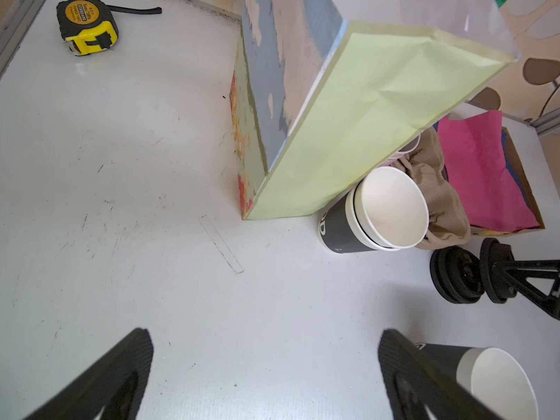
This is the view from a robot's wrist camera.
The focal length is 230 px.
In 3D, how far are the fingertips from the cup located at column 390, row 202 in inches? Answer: 9.0 inches
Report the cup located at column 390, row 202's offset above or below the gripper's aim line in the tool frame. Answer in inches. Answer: down 1.0 inches
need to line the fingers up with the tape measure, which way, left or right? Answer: left
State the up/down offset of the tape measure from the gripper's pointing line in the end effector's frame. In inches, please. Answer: up 5.9 inches
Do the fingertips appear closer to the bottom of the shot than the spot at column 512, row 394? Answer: no
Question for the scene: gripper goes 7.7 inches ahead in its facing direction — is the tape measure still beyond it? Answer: yes
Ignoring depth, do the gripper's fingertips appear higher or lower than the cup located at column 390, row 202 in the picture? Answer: lower
